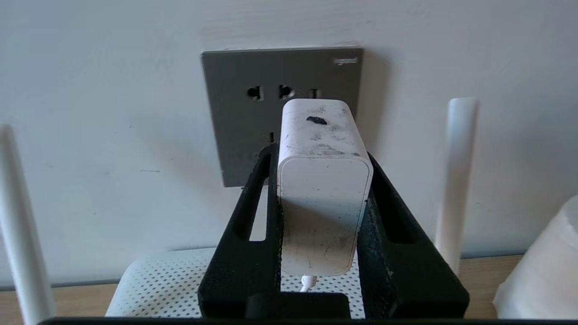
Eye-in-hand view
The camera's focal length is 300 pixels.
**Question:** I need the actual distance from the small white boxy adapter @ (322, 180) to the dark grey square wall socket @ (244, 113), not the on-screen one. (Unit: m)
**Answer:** 0.109

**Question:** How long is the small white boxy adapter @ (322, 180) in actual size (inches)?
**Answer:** 2.9

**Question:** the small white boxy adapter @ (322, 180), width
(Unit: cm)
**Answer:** 3.0

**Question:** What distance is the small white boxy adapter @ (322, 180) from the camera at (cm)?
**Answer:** 9.5

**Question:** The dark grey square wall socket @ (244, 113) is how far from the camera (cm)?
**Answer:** 18.9

